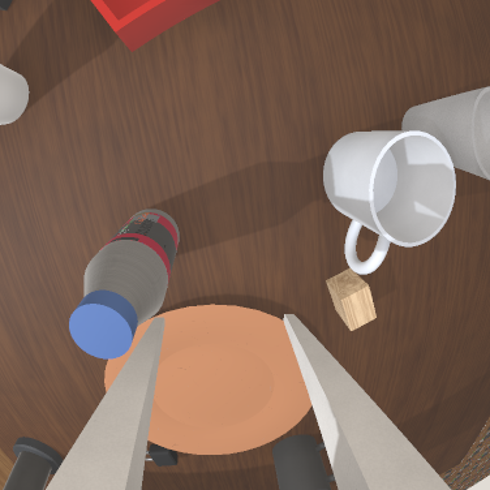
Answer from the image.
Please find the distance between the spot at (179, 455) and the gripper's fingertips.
34.8 cm
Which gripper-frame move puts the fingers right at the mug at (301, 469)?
Right 11.2 cm, down 28.3 cm, forward 5.9 cm
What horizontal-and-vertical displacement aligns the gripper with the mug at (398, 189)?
Right 17.1 cm, up 5.6 cm
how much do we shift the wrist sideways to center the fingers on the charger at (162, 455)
Left 6.9 cm
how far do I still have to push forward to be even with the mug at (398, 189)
11.3 cm
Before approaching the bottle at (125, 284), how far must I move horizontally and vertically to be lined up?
Left 4.9 cm, up 2.2 cm
